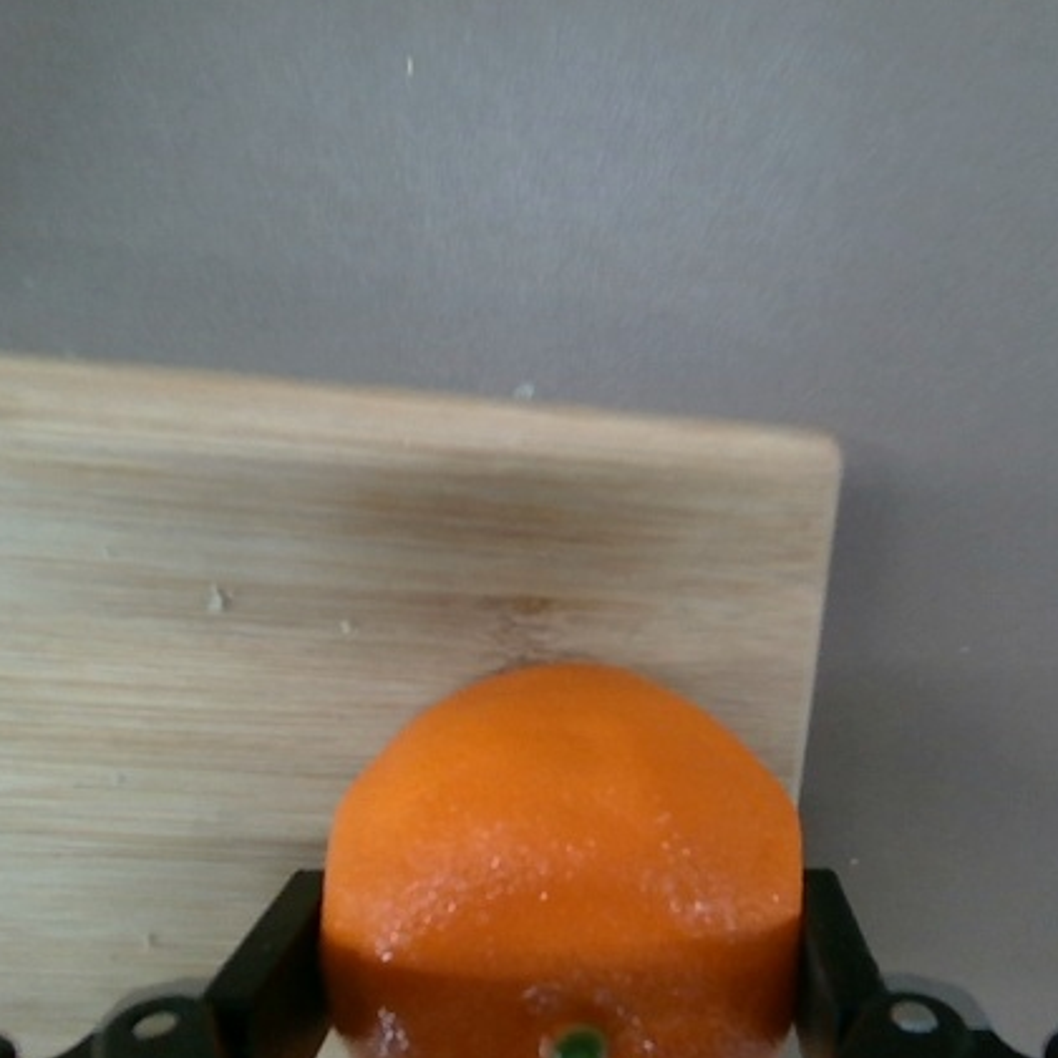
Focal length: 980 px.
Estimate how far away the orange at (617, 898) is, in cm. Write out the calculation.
Physical size ≈ 6.6 cm
Endpoints: (326, 898), (799, 898)
Size in the image = 799 - 326 = 473 px
Depth = focal length * physical size / size in the image = 980 * 6.6 / 473 = 13.7 cm
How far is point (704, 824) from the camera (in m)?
0.133
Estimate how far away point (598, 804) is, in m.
0.131
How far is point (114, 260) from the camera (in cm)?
17.5
